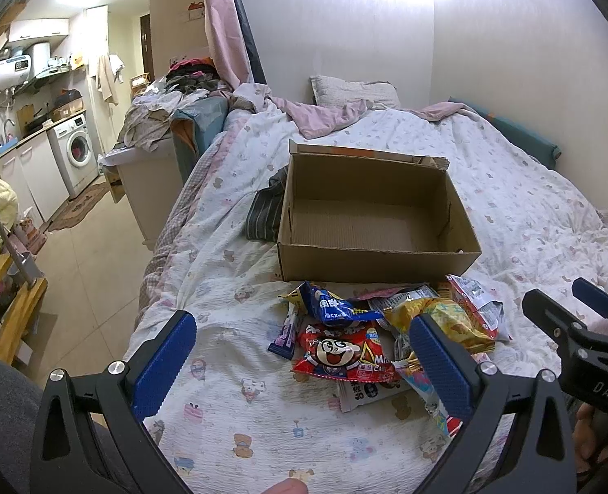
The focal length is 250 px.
the surface at 125,261 depth from viewpoint (cm) = 109.1
the surface at 473,350 depth (cm) = 17.5
which farther the surface at 120,80 or the surface at 212,76 = surface at 120,80
the surface at 118,170 camera distance (cm) = 73.9
the surface at 398,294 z-depth (cm) = 29.1
the surface at 223,299 z-depth (cm) = 32.7
the surface at 398,294 to the surface at 118,170 dist (cm) = 100.5
